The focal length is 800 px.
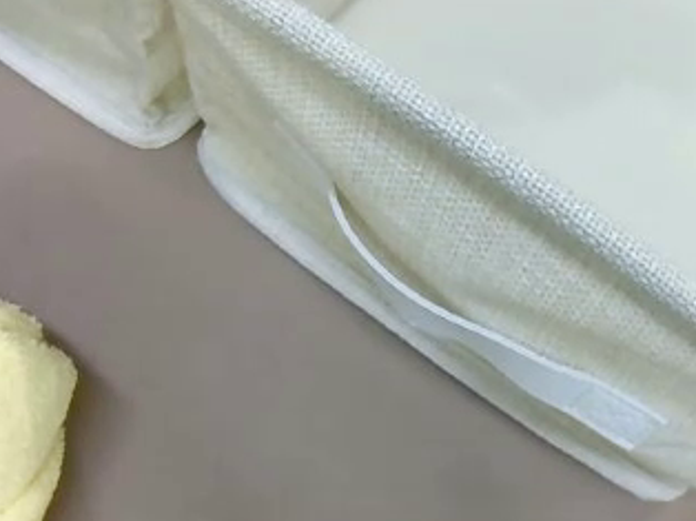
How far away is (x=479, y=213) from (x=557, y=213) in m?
0.020

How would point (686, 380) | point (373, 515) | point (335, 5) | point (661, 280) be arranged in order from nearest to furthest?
point (661, 280) < point (686, 380) < point (373, 515) < point (335, 5)

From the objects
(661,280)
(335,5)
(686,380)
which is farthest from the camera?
(335,5)

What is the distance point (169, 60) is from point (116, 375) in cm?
10.7

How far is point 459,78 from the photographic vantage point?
30.9 centimetres

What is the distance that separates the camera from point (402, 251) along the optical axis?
0.197 metres

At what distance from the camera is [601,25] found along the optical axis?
1.056ft

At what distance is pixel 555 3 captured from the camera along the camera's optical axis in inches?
12.75

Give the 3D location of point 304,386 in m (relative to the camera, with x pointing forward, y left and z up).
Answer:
(0.271, 0.015, -0.042)

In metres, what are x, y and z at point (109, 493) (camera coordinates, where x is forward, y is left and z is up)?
(0.257, 0.082, -0.076)

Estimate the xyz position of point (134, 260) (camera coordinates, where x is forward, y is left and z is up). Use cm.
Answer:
(28.2, 7.6, 0.1)

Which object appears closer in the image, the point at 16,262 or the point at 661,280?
the point at 661,280

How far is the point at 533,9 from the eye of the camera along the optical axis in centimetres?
32.2

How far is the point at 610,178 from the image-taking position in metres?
0.299

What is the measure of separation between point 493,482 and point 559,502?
0.082 feet

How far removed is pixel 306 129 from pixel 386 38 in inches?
5.81

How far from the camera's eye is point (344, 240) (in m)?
0.229

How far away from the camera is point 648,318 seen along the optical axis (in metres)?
0.149

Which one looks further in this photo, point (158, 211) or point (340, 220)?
point (158, 211)

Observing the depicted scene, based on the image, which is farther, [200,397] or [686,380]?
[200,397]

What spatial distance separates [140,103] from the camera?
279mm

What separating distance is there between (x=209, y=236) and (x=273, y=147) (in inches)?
3.11

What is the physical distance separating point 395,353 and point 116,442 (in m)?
0.101
